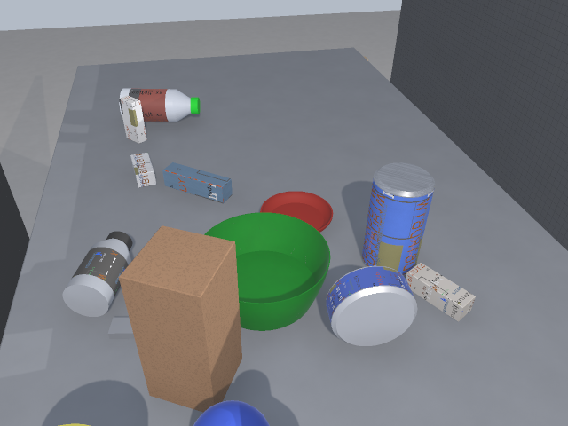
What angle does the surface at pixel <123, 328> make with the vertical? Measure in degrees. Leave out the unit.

88

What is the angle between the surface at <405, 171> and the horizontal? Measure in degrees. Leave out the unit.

0

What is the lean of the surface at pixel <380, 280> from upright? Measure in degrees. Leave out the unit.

87

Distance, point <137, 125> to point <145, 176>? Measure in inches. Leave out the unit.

5

